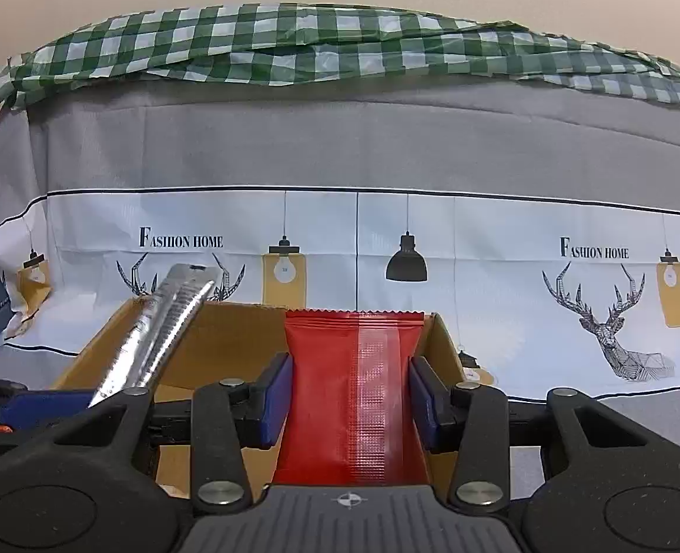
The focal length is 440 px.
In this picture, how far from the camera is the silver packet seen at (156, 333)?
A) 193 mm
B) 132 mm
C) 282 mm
A
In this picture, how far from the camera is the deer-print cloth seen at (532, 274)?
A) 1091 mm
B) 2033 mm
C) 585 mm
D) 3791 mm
C
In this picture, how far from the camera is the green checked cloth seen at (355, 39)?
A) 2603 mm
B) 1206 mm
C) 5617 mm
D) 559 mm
D
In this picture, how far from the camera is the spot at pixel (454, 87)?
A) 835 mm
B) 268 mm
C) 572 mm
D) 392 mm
C
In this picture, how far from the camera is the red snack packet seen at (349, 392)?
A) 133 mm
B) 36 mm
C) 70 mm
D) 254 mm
A
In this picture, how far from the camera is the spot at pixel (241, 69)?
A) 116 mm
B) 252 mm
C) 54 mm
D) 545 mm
D
